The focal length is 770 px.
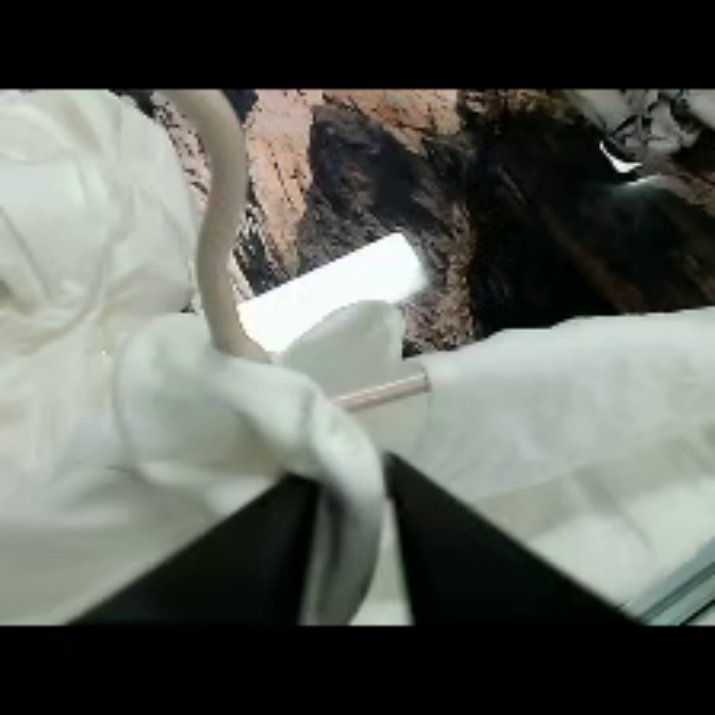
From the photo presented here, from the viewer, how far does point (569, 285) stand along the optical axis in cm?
68.5

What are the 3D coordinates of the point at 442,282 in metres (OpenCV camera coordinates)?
(0.095, -0.077, 0.675)

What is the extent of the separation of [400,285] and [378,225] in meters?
0.063

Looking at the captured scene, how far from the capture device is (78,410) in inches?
23.71

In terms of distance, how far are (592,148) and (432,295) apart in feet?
0.760

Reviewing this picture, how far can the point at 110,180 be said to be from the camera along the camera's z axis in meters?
0.627

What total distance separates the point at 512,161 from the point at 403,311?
0.195 meters

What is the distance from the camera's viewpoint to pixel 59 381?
23.52 inches

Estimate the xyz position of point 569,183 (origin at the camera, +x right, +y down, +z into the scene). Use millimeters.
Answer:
(222, -176, 724)

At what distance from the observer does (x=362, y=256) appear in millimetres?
677

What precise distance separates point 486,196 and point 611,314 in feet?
0.512

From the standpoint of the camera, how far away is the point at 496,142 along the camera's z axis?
0.733 metres

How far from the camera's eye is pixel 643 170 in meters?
0.735

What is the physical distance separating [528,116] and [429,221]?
0.528 feet

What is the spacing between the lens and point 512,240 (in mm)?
696

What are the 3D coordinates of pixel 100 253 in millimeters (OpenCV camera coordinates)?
(-185, -92, 607)

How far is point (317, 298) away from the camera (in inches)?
26.01

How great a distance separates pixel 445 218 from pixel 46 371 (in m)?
0.368
